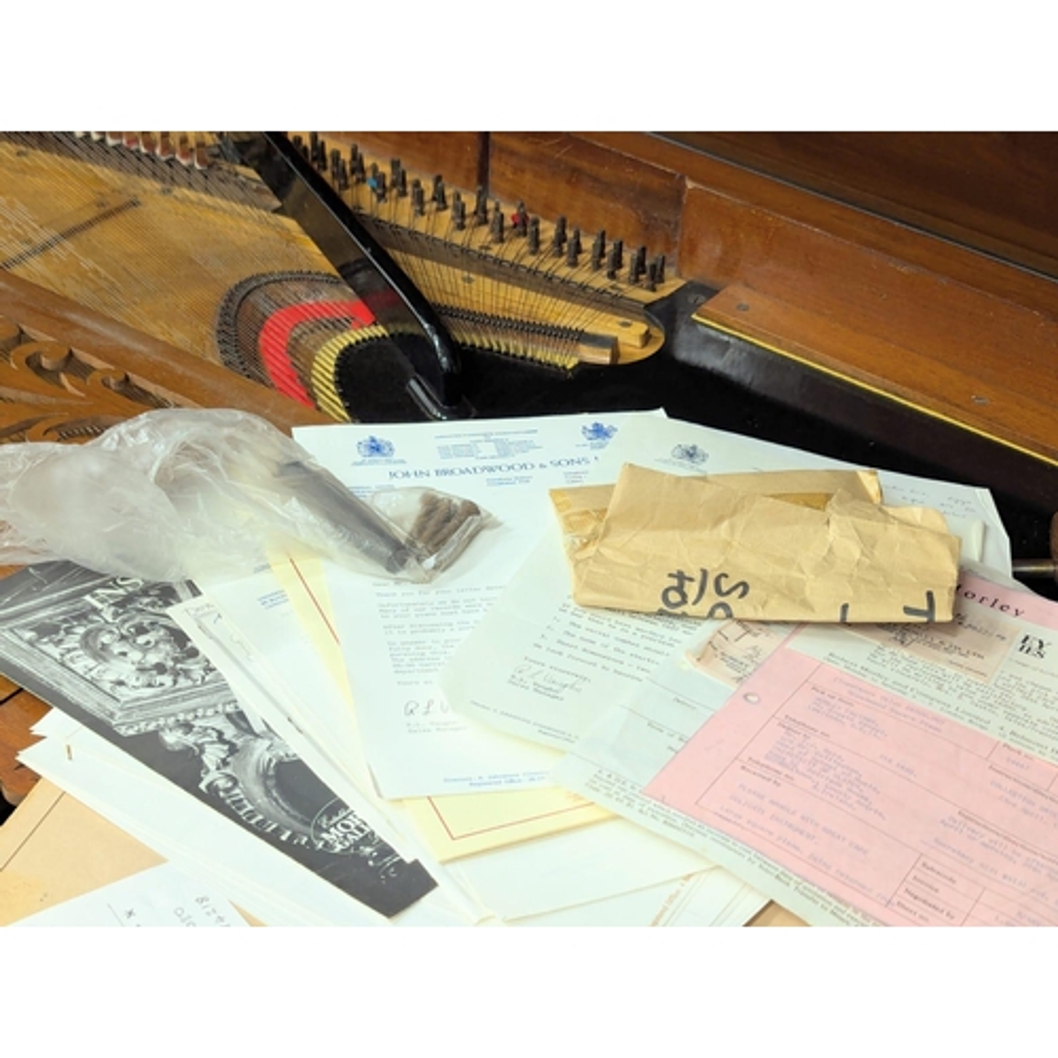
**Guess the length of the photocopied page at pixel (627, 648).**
Around 294 millimetres, longest side.

